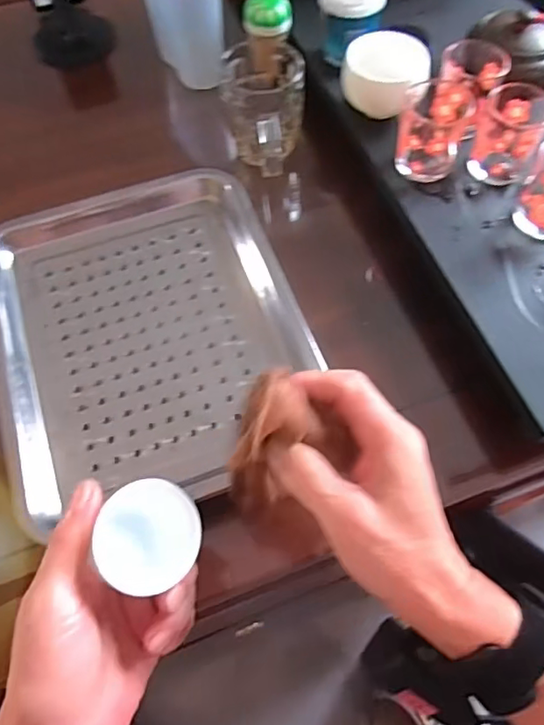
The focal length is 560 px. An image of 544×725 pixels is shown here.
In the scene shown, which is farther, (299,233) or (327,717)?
(327,717)

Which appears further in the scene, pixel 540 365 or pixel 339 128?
pixel 339 128

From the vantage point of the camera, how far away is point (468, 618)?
10.78 inches

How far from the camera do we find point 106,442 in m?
0.42

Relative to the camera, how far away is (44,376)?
0.45 m

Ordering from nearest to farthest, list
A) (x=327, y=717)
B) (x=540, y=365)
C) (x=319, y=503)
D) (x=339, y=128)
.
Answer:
(x=319, y=503) < (x=540, y=365) < (x=339, y=128) < (x=327, y=717)

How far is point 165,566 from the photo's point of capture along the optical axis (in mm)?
287

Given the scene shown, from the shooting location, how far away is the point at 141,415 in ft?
1.42

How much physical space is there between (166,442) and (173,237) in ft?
0.63

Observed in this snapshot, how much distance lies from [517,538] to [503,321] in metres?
0.20

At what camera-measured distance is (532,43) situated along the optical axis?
54.0 cm

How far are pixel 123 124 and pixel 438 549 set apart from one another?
592 millimetres

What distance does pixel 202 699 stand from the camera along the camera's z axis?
2.684 ft

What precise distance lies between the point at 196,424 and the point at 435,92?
0.36 meters

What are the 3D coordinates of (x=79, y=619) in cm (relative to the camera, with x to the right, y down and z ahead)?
(-9.2, 12.3, 27.1)

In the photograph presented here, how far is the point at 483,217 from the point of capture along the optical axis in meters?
0.49

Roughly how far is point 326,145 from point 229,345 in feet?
0.92

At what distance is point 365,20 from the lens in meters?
0.53

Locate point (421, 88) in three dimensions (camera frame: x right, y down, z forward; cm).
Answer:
(13.6, -24.8, 50.4)

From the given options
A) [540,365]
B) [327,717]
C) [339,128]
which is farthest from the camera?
[327,717]

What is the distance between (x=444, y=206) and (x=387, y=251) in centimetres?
7.3

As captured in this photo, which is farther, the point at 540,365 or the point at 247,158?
the point at 247,158

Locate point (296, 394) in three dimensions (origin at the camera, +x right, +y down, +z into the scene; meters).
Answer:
(0.013, 0.017, 0.294)
